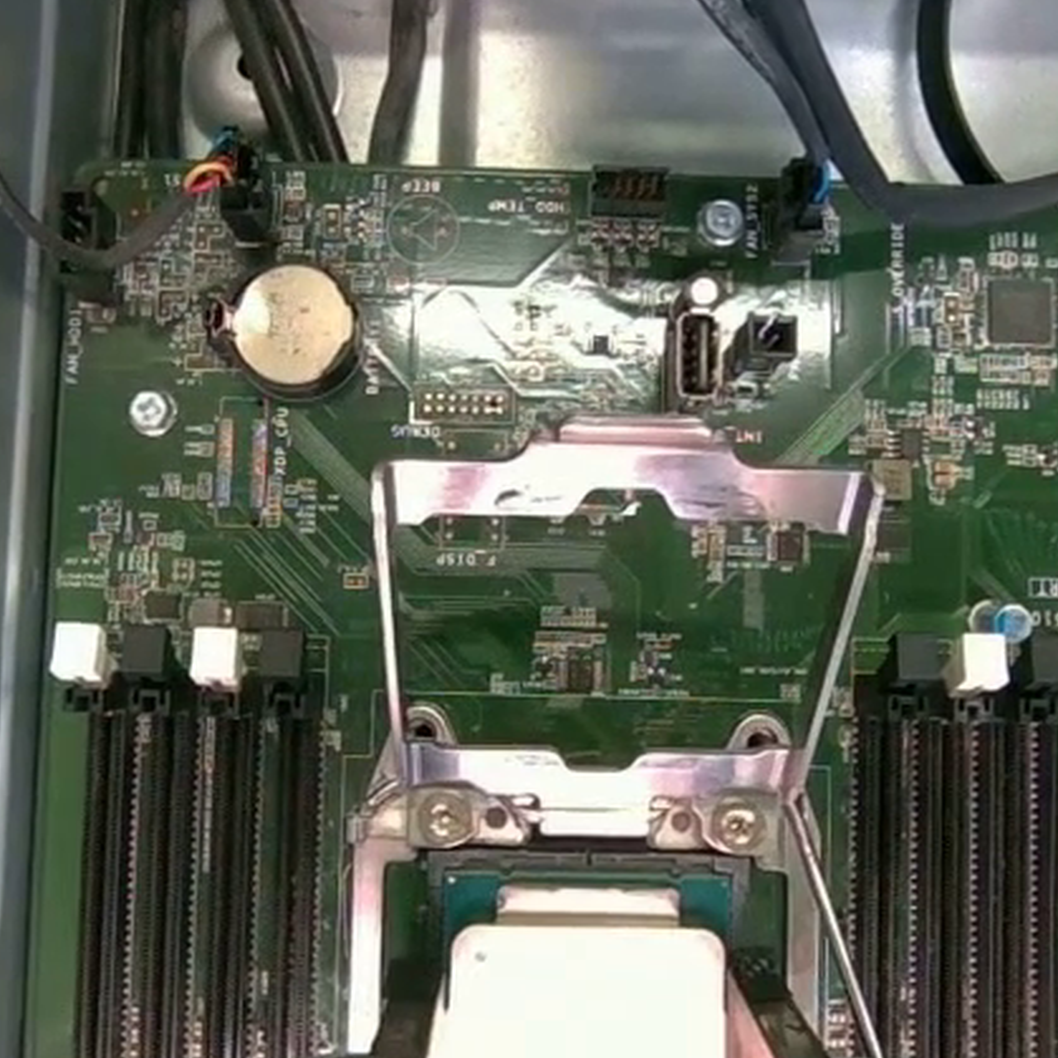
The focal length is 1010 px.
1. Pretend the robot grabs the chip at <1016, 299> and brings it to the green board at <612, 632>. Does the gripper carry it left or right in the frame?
left
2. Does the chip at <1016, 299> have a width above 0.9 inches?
nope
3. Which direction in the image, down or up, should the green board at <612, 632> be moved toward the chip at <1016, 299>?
up
